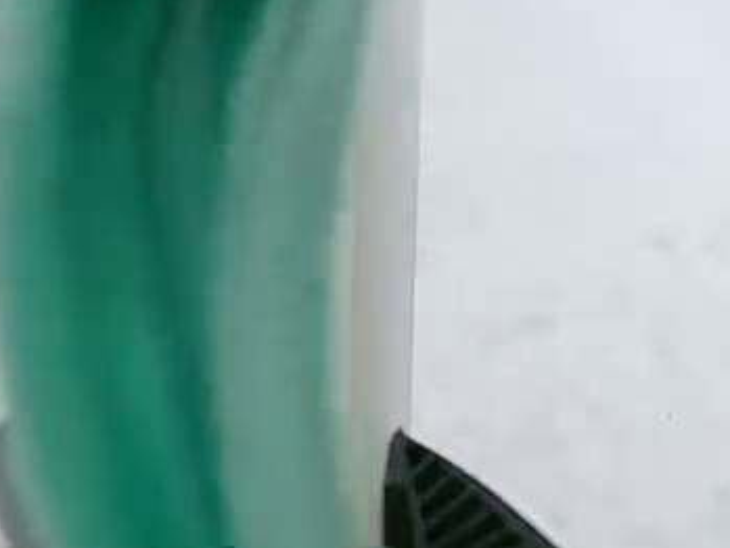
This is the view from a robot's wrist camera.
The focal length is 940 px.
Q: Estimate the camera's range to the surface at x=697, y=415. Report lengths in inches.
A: Estimated at 11.3in.
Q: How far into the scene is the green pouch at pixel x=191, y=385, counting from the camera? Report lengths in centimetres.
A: Estimated at 7.8cm.
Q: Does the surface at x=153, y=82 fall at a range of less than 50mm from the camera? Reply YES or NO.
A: NO
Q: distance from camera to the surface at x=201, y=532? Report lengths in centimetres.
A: Roughly 7.9cm.
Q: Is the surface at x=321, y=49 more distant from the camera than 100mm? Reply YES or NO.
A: NO
